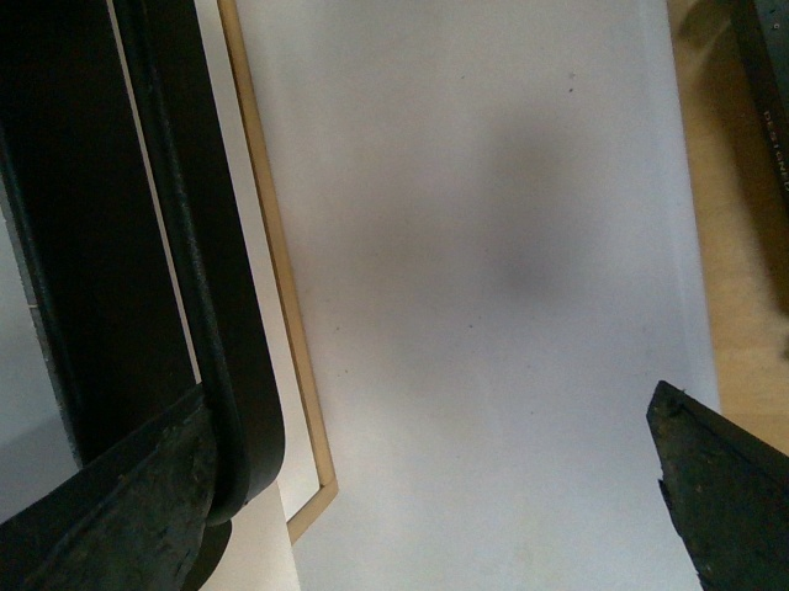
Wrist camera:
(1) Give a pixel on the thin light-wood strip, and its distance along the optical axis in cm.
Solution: 277,246, 29 cm
